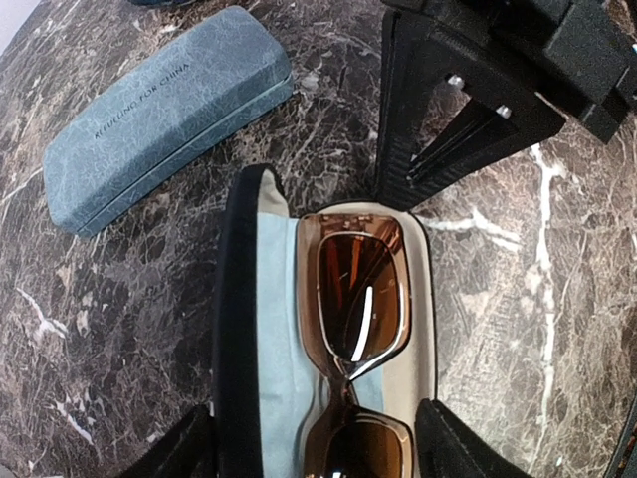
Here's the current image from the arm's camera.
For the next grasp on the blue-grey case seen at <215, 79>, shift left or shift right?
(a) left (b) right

(a)

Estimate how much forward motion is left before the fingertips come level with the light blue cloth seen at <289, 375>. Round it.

0.02 meters.

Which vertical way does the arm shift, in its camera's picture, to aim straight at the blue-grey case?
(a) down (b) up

(b)

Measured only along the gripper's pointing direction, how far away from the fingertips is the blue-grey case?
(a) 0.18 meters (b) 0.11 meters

(b)

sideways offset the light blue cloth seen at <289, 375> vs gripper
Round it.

Left by 0.01 meters.

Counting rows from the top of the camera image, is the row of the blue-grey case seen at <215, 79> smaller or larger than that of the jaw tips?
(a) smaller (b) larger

(a)

